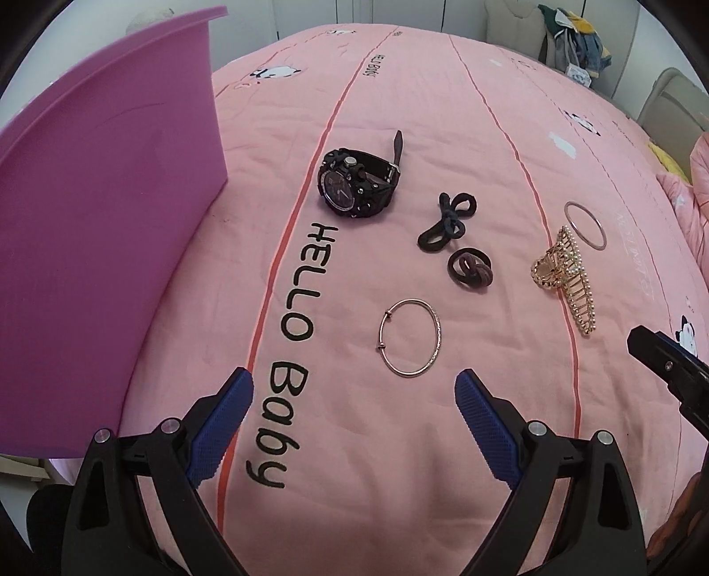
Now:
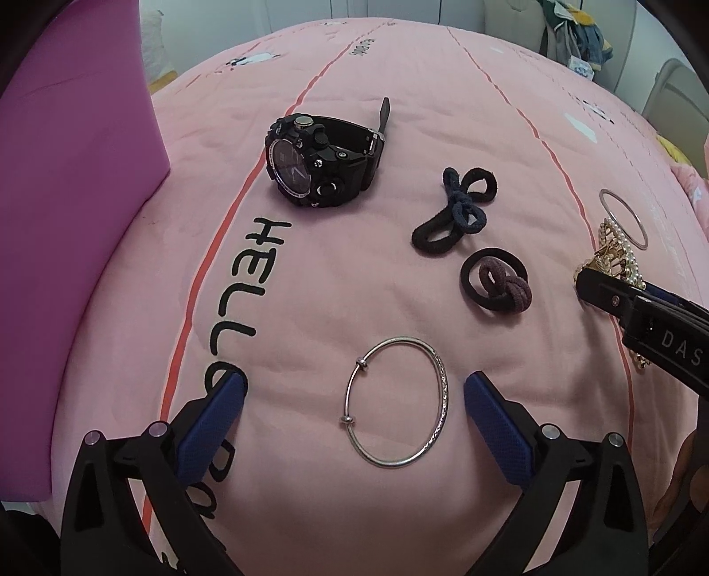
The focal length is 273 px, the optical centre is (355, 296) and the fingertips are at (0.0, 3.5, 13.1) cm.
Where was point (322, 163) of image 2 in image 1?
[363, 191]
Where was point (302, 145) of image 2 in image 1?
[351, 178]
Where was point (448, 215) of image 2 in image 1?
[441, 226]
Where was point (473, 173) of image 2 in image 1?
[460, 196]
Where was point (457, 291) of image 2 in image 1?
[446, 272]
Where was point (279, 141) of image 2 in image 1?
[332, 171]
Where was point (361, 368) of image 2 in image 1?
[388, 316]
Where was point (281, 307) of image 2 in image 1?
[337, 280]
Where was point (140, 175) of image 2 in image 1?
[204, 182]
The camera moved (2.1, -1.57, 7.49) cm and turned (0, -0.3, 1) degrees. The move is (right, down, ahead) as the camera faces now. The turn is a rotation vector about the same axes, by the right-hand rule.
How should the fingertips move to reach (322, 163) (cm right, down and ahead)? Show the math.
Match in image 1: (363, 191)
Lens distortion: small
With the camera's turn undone = (363, 191) rotated by (0, 0.3, -1) degrees = (363, 191)
Disparity in x = 363 − 322 = 41 px
Pixels from centre = 363 − 355 = 8 px
Depth = (focal length × move right − pixels from centre × move ahead) ÷ disparity = (273 × 2.1 − 8 × 7.49) ÷ 41 = (573.3 − 59.92) ÷ 41 = 513.38 ÷ 41 = 12.5 cm
Right of the camera ≈ -1.7 cm
Down from the camera ≈ -6.7 cm
From the fingertips = (right, down, depth) − fingertips = (-1.7, -6.7, 12.5) − (0.0, 3.5, 13.1) = (-1.7, -10.2, -0.6) cm
Between the fingers? no
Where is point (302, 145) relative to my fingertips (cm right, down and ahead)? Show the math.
Match in image 1: (351, 178)
Lens distortion: too large to triangulate
Depth by eye ≈ 11.7 cm
Right of the camera ≈ -2.6 cm
Down from the camera ≈ -7.4 cm
From the fingertips = (right, down, depth) − fingertips = (-2.6, -7.4, 11.7) − (0.0, 3.5, 13.1) = (-2.6, -10.9, -1.4) cm
Between the fingers? no
